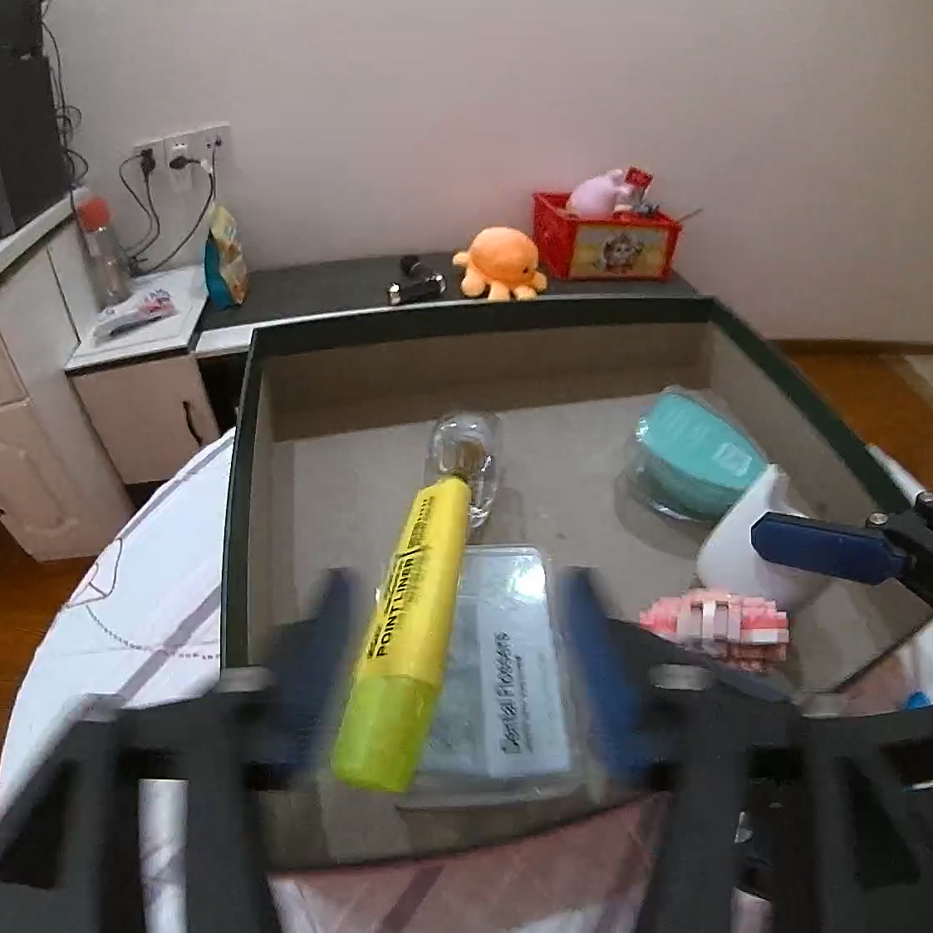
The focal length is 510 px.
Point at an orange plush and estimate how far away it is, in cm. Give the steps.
Pixel: (501, 262)
Edges: (460, 276), (539, 255)
Span in the image = √((539 − 460)² + (276 − 255)²) = 82 px
Physical span ≈ 17.2 cm
Distance from the camera = focal length × physical span ÷ span in the image = 510 × 17.2 ÷ 82 = 107.0 cm
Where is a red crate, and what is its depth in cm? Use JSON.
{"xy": [605, 246], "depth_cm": 109.9}
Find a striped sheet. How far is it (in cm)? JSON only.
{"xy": [135, 607], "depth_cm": 18.6}
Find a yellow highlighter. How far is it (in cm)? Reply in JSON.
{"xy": [410, 632], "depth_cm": 13.7}
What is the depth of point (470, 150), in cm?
108.9
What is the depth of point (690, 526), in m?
0.225
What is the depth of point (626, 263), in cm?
113.9
